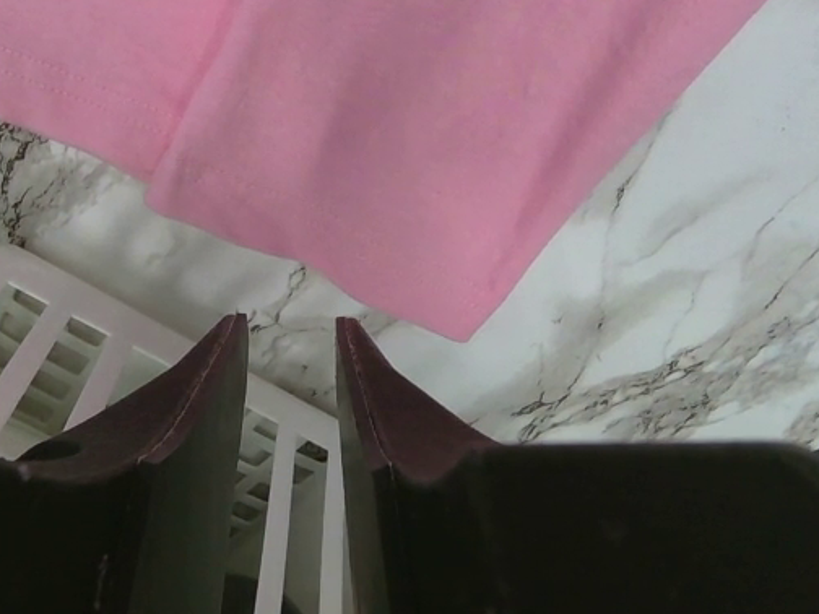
<question>Is the fabric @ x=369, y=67 still farther away than 4 cm along the line the tool tip is pointing?</question>
<answer>yep</answer>
<question>How big is the sideways gap from the hand to the fabric, and which way (centimetres)? A rough figure will do. Digits only. Use signs: + is right.</question>
<answer>+2</answer>
